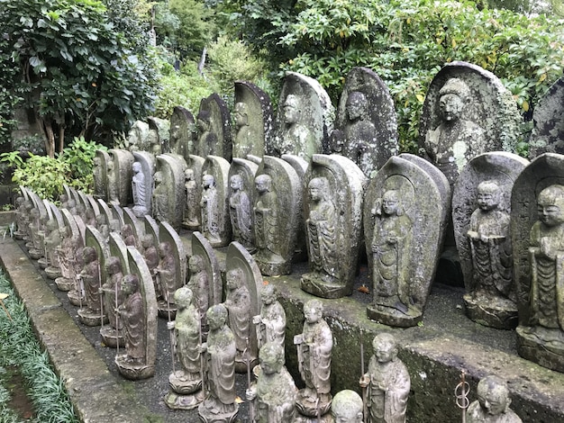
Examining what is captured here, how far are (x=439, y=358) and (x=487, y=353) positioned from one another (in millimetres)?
332

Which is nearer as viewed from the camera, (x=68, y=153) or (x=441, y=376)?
(x=441, y=376)

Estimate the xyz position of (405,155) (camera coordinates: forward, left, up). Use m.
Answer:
(4.29, -1.10, 0.50)

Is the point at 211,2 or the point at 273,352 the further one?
the point at 211,2

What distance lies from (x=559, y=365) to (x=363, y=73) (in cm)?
384

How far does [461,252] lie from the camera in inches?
154

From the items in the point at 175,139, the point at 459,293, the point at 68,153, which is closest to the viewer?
the point at 459,293

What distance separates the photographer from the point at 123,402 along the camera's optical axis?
365 cm

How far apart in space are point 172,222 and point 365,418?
4748 millimetres

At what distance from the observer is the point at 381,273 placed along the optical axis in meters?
3.79

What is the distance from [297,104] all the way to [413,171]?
10.4ft

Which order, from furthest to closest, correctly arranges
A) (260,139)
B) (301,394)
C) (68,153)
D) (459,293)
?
(68,153)
(260,139)
(459,293)
(301,394)

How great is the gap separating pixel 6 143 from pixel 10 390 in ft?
31.3

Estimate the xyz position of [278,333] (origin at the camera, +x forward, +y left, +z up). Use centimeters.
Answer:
(367, 2, -93)

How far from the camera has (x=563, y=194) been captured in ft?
9.66

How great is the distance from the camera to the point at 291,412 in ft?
9.76

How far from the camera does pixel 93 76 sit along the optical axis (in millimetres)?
11883

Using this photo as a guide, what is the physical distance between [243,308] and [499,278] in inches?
79.3

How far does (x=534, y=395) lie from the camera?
269cm

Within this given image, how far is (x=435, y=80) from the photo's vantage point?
508 centimetres

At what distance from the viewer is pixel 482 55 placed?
301 inches

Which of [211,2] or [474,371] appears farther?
[211,2]

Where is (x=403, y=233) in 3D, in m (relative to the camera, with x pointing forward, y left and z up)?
(3.70, -0.93, -0.17)
